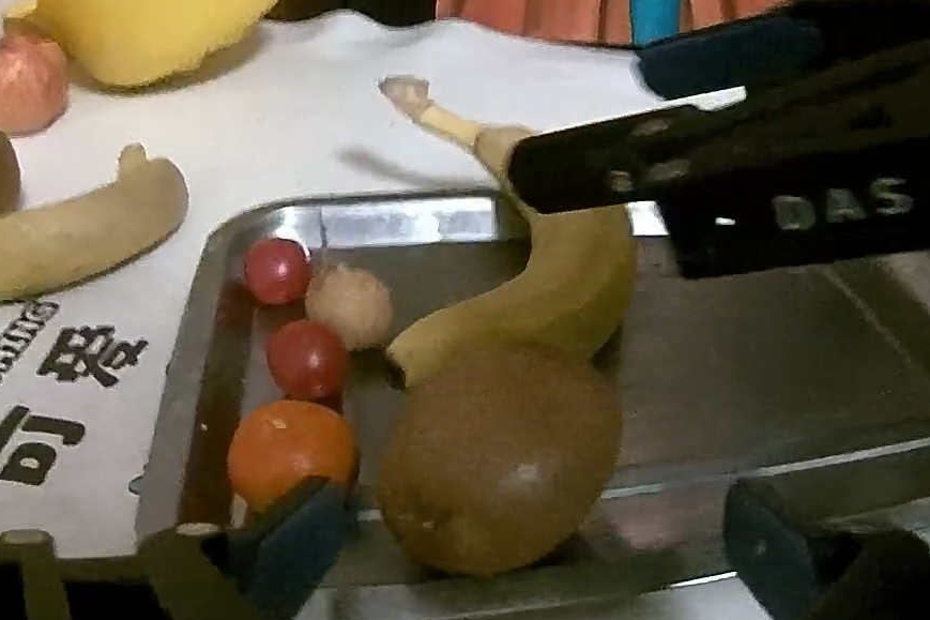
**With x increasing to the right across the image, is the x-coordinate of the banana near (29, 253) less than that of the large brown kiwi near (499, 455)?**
yes

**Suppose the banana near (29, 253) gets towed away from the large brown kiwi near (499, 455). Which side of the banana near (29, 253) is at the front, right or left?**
left

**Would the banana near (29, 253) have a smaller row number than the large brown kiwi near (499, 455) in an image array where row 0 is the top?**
yes

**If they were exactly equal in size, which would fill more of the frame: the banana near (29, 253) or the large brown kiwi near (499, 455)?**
the large brown kiwi

